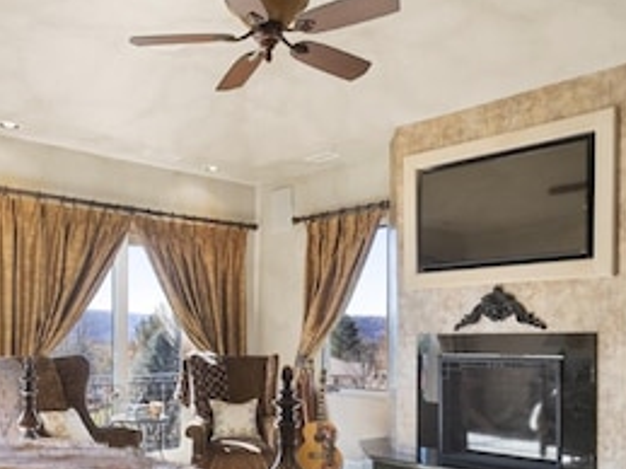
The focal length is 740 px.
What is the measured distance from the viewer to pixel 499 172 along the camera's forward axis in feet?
17.0

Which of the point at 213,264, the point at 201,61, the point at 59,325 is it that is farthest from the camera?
the point at 213,264

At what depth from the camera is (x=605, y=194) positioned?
15.4 ft

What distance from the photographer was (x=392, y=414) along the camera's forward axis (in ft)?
19.1

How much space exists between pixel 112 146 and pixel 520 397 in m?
3.56

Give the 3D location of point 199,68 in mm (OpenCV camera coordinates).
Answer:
(-704, -979, 4663)

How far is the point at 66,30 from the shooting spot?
404 cm

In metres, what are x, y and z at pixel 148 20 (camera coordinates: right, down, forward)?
(-0.86, -1.08, 3.96)

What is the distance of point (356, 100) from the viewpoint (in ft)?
17.1

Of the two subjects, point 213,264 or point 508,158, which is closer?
point 508,158

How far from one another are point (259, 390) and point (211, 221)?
167 centimetres

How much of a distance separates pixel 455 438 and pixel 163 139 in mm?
3097

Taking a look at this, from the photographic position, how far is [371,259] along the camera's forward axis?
6371mm

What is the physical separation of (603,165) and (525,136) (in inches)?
22.0

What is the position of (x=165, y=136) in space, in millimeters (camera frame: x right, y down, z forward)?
(-1127, -714, 5700)

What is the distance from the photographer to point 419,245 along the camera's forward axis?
18.3ft

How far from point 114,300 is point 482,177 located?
3.13 meters

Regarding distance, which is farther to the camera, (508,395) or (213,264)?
(213,264)

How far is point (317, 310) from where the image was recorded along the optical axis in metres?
6.39

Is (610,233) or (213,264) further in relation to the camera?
(213,264)

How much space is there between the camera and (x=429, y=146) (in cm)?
558

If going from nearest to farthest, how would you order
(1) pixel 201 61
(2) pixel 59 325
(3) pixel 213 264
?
(1) pixel 201 61
(2) pixel 59 325
(3) pixel 213 264

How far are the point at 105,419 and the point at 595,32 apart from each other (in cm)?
446
